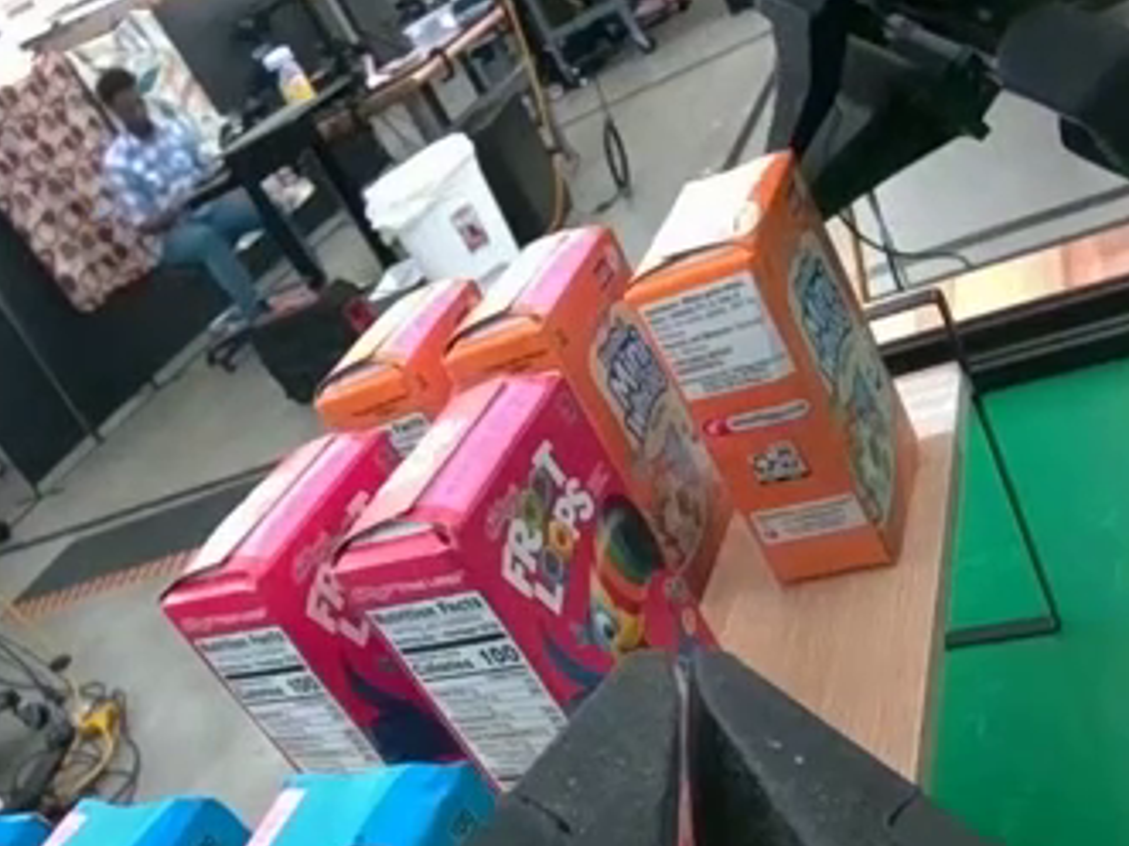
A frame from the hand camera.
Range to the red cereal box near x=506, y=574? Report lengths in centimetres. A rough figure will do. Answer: It's roughly 26 cm from the lens.
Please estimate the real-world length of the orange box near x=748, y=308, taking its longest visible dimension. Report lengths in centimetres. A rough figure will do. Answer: close to 13 cm
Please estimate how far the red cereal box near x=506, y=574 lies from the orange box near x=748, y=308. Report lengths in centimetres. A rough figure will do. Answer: I get 11 cm.
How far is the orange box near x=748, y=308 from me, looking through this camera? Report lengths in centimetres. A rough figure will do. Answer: Around 31 cm.
